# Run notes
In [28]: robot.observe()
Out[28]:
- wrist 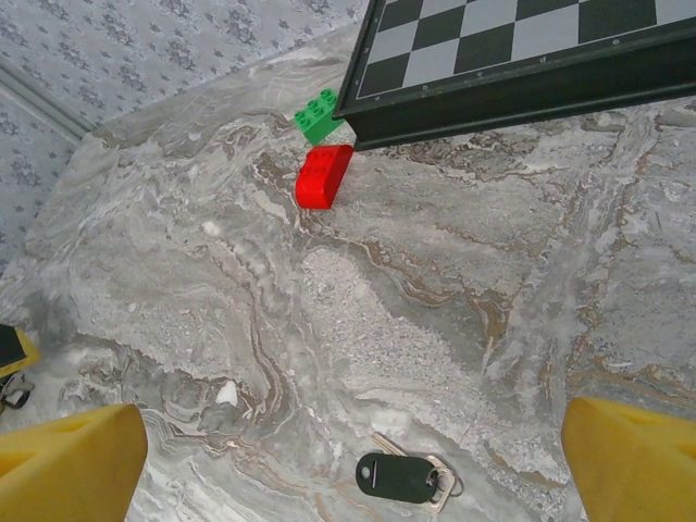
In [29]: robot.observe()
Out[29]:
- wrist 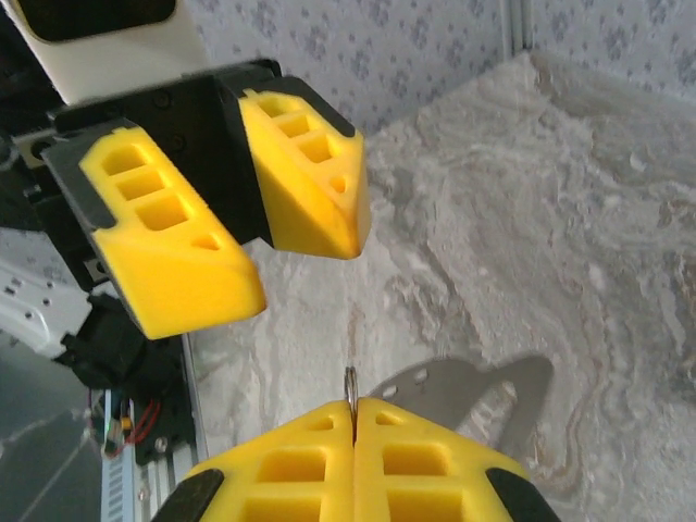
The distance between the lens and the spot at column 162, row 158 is 11 cm.
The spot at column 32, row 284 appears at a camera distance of 40 cm.
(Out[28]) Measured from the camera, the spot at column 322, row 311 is 31 cm away.
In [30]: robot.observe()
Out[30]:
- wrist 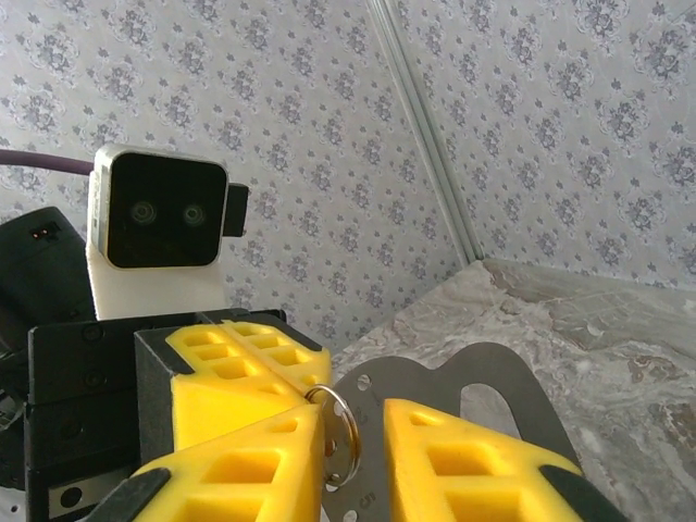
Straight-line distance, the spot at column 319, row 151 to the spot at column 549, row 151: 39 cm.
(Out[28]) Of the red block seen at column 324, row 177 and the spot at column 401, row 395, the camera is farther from the red block seen at column 324, row 177.
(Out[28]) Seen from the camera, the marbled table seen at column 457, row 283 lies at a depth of 27 cm.
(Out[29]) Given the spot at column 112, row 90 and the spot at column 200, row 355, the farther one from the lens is the spot at column 200, row 355.
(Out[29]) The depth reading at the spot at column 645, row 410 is 35 cm.
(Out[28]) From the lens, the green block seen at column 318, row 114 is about 39 cm away.
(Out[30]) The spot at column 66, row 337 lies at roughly 14 cm from the camera.
